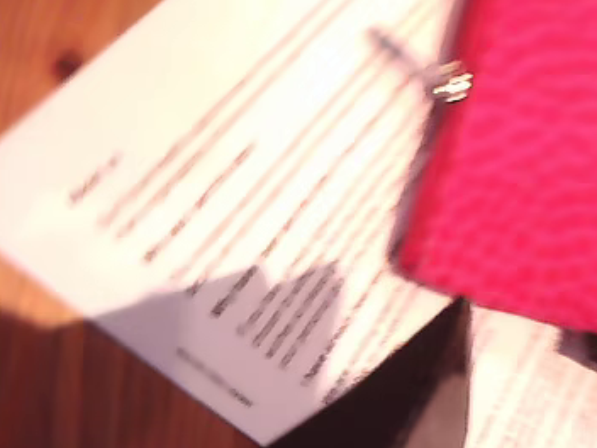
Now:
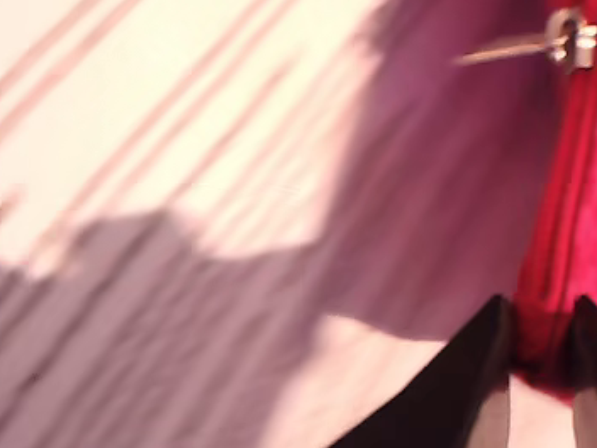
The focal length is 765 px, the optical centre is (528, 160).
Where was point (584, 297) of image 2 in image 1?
on the gripper
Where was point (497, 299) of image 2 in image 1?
on the gripper
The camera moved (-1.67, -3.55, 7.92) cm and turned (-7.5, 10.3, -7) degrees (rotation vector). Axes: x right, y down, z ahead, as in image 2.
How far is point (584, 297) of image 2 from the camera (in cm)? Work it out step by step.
In image 1: it moves with the camera, so can't triangulate
Estimated depth ≈ 13.0 cm
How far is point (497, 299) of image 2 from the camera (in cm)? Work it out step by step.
In image 1: it moves with the camera, so can't triangulate
Estimated depth ≈ 12.8 cm
